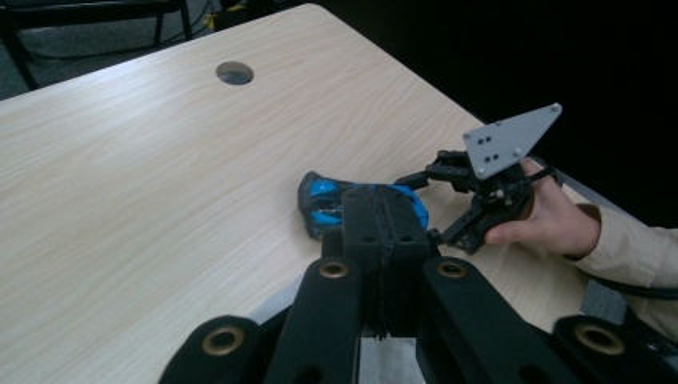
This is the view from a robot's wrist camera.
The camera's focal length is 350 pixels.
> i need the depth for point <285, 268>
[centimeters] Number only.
33.5
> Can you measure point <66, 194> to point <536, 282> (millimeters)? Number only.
501
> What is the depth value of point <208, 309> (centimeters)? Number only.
29.7
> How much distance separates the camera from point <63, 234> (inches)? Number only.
11.8
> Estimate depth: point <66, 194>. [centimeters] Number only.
31.8
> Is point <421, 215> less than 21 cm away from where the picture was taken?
no
